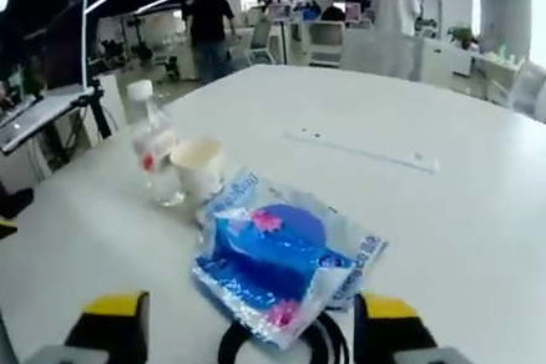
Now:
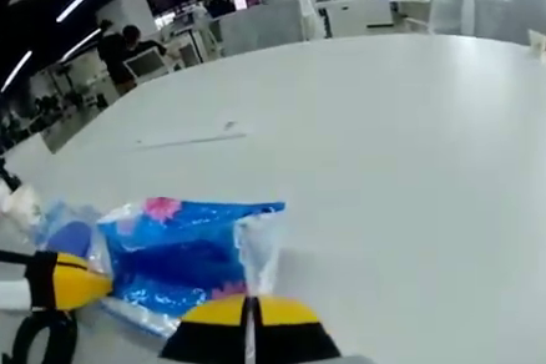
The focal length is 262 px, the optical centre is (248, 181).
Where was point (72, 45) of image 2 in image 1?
[152, 1]
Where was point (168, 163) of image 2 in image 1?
[377, 175]
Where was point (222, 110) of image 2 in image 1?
[401, 137]
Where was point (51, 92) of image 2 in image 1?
[118, 40]
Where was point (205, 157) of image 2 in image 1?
[413, 182]
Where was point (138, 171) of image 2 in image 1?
[342, 171]
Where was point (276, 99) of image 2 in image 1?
[445, 145]
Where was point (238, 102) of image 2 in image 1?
[412, 135]
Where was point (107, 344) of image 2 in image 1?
hidden
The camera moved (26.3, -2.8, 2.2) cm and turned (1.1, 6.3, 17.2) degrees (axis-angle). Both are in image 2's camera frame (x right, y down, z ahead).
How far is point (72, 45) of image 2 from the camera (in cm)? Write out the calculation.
In image 1: (152, 1)
Lens distortion: too large to triangulate
Depth ≈ 413.2 cm
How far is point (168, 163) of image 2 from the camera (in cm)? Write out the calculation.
In image 1: (377, 175)
Lens distortion: too large to triangulate
Depth ≈ 36.8 cm
